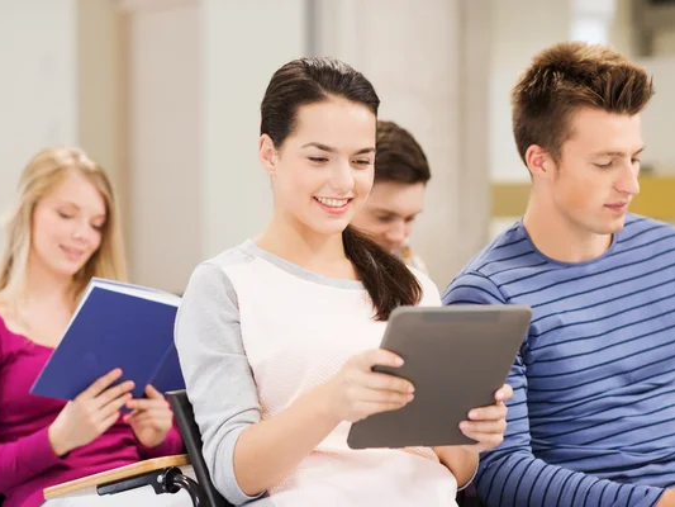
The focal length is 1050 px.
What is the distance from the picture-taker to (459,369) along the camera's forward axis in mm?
1513

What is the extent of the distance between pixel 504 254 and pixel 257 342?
71cm

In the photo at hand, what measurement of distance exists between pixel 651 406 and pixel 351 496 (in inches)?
31.7

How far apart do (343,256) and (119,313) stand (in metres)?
0.56

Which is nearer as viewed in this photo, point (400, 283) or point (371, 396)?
point (371, 396)

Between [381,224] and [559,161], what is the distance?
0.65 m

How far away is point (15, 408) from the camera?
2.47 meters

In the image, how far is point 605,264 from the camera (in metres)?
2.26

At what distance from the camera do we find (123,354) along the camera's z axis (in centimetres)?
234

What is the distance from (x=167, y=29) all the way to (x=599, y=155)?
15.2ft

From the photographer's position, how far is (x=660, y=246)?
91.5 inches

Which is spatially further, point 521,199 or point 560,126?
point 521,199

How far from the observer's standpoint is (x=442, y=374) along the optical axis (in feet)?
4.96

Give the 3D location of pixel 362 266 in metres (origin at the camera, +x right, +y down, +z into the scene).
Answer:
(0.05, 0.02, 1.89)

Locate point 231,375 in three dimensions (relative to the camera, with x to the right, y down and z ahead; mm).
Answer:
(-173, 198, 1700)

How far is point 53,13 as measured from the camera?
6.23 metres

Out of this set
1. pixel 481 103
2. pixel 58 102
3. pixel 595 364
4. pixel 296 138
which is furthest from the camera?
pixel 58 102

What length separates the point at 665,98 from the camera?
4.99 meters

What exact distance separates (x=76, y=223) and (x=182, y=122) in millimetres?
3781

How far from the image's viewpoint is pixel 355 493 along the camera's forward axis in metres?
1.70

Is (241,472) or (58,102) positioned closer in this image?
(241,472)

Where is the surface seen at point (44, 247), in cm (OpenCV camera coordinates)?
(-73, -1, 263)

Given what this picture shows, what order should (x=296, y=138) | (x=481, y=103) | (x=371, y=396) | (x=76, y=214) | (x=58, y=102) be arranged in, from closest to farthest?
1. (x=371, y=396)
2. (x=296, y=138)
3. (x=76, y=214)
4. (x=481, y=103)
5. (x=58, y=102)
